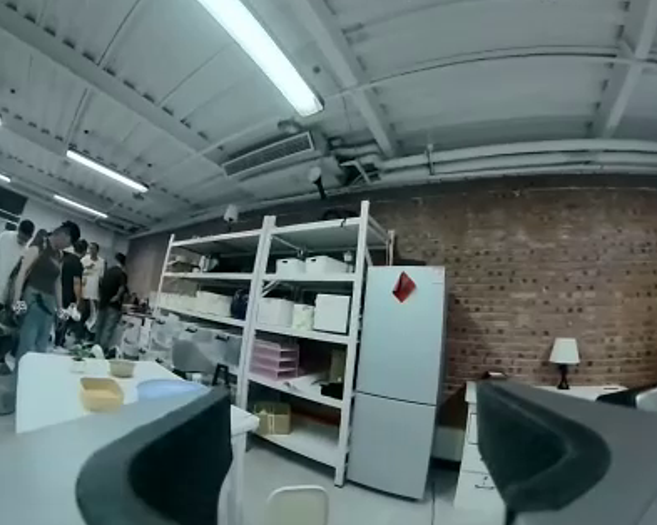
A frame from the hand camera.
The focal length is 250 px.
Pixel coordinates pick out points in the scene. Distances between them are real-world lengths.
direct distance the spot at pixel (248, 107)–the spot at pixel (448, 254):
2.32 m
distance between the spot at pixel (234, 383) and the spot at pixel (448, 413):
1.84 m
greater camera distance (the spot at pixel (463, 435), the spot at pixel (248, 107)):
The spot at pixel (248, 107)
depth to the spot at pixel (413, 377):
1.40 m
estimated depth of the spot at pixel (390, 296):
1.60 m
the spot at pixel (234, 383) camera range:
2.10 m
